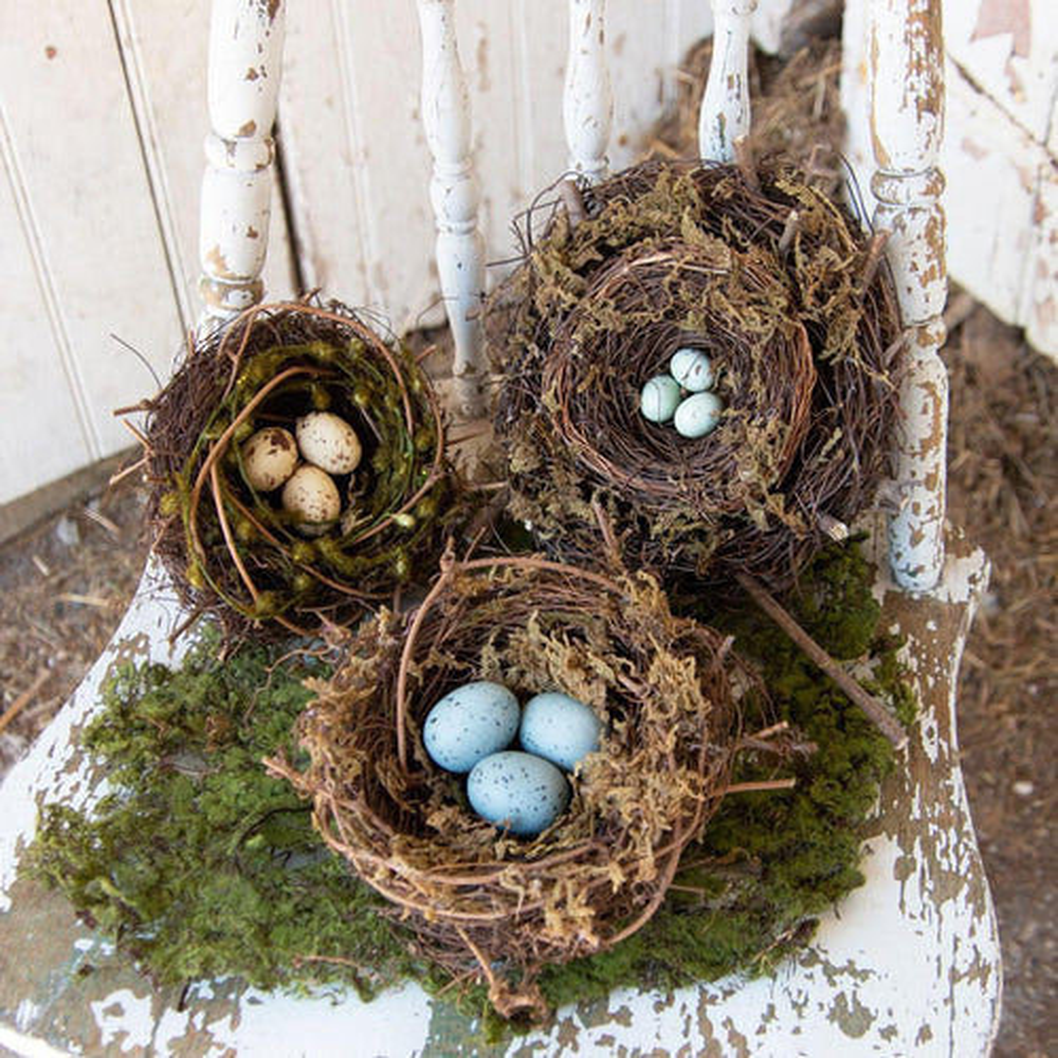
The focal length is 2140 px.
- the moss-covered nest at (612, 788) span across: 15 centimetres.
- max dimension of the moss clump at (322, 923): 33 centimetres.
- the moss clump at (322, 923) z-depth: 80 centimetres.
